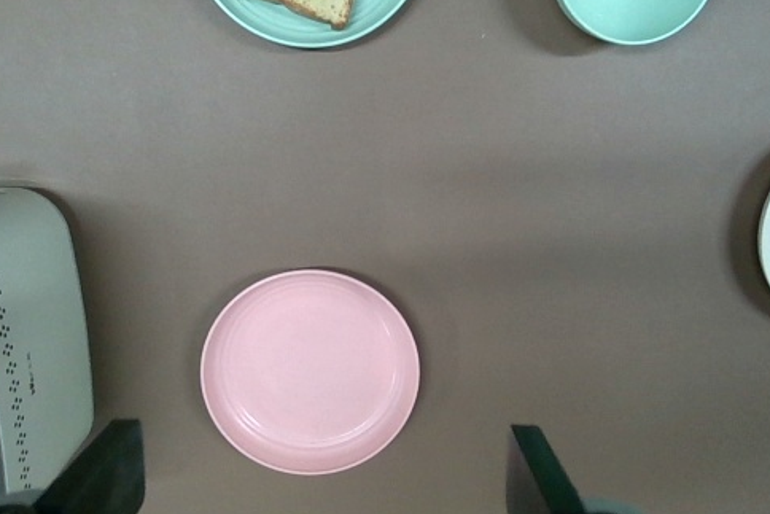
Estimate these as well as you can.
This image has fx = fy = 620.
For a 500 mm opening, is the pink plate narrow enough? Yep
